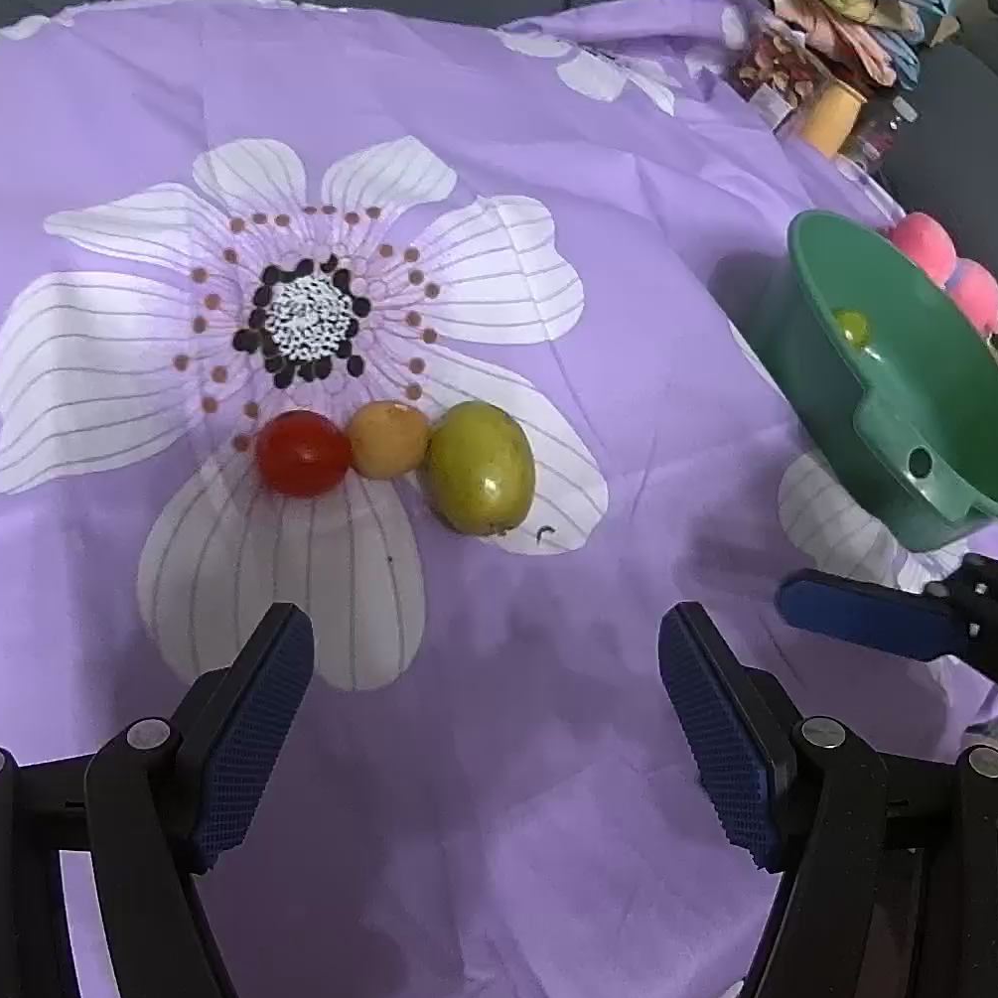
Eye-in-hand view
In reality, the larger of the red tomato at pixel column 300, row 453 and the larger green-yellow fruit at pixel column 482, row 468 is the larger green-yellow fruit.
Left/right direction to push the red tomato at pixel column 300, row 453 to the green bowl at pixel column 814, row 327: right.
Relative to the purple flowered cloth at pixel column 546, row 764, the red tomato at pixel column 300, row 453 is, in the camera's directions, 2.8 inches left, 3.5 inches up and 0.5 inches forward.
Which way the larger green-yellow fruit at pixel column 482, row 468 moves to reach the red tomato at pixel column 300, row 453, left or right in the image: left.
Carrying the small orange-yellow fruit at pixel column 389, row 441 to the purple flowered cloth at pixel column 546, row 764 means a horizontal move to the right in the frame.
